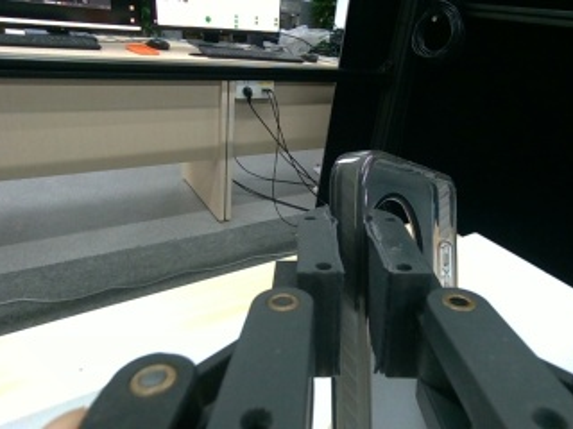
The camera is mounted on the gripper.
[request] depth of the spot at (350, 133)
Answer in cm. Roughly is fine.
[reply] approx. 150 centimeters
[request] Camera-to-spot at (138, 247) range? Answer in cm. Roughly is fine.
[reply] approx. 167 centimeters
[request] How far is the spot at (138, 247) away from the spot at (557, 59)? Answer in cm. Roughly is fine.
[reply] approx. 160 centimeters
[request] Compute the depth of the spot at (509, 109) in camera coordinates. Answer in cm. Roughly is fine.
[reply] approx. 108 centimeters
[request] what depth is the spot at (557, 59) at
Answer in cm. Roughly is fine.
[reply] approx. 96 centimeters
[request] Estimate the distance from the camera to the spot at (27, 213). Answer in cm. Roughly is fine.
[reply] approx. 182 centimeters
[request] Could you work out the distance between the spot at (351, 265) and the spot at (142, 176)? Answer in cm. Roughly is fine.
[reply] approx. 233 centimeters
